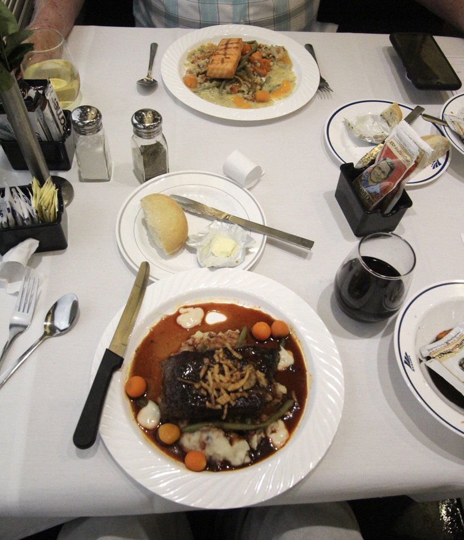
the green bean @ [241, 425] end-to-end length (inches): 4.5
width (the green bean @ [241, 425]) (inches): 0.3
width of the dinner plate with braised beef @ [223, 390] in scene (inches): 10.3
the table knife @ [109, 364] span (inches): 8.3
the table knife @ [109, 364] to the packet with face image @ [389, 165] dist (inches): 16.0
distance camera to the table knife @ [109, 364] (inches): 23.6
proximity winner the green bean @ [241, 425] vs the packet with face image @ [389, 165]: green bean
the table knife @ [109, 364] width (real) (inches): 0.7
